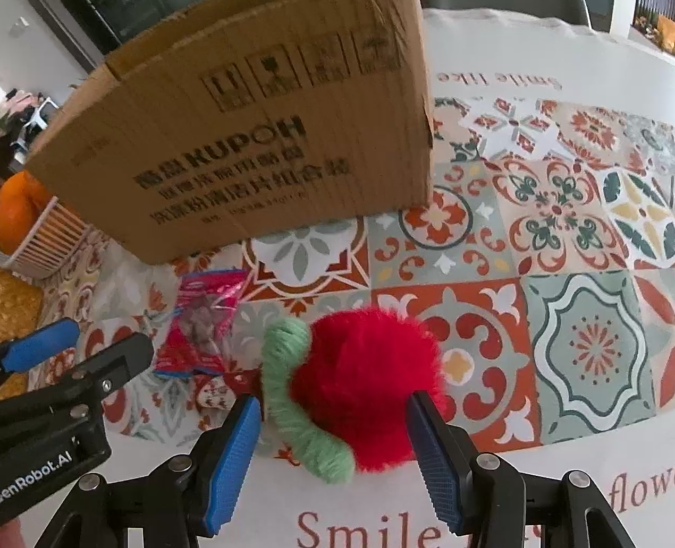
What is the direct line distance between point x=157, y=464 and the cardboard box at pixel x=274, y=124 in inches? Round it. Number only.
9
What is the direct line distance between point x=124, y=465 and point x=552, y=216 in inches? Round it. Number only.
14
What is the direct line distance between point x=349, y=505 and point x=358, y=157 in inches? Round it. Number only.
7
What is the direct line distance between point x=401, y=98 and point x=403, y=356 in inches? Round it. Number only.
4
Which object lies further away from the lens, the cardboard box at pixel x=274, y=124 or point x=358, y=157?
point x=358, y=157
